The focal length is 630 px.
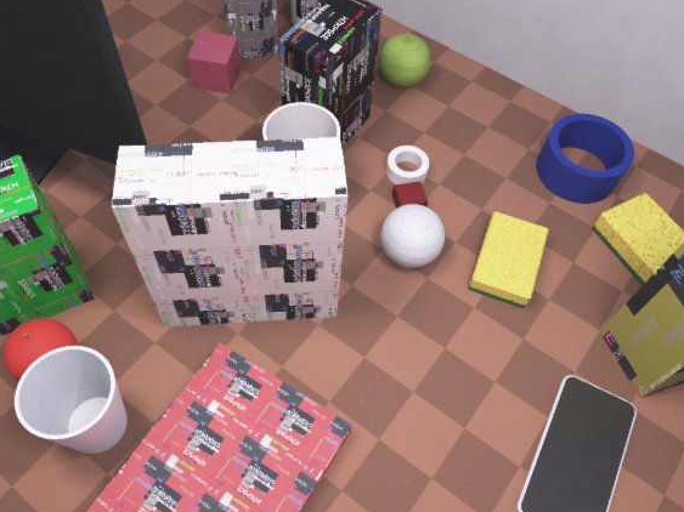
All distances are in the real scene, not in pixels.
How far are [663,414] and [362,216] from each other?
362 mm

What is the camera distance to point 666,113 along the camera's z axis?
1.111 m

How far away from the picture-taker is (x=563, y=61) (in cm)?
116.3

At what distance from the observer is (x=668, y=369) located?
56.5 centimetres

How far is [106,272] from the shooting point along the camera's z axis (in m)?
0.661

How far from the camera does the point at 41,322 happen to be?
1.870ft

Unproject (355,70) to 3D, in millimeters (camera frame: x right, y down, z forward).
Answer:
(14, -200, 683)

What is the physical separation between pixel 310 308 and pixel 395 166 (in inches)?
8.27

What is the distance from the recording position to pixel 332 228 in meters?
0.508

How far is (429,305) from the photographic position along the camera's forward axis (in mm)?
659

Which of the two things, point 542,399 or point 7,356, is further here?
point 542,399

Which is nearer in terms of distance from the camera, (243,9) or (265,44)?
(243,9)

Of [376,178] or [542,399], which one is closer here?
[542,399]

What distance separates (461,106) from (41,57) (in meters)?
0.502

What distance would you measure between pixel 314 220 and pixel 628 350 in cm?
34.2

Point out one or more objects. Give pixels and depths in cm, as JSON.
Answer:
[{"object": "block", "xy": [410, 194], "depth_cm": 70.9}, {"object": "box", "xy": [333, 58], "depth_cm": 62.2}, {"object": "ball", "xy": [412, 235], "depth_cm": 63.1}, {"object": "cube", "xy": [214, 62], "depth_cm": 76.5}]

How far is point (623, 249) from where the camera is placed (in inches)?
27.03

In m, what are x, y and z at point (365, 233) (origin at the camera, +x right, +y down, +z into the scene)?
(0.026, -0.025, 0.703)
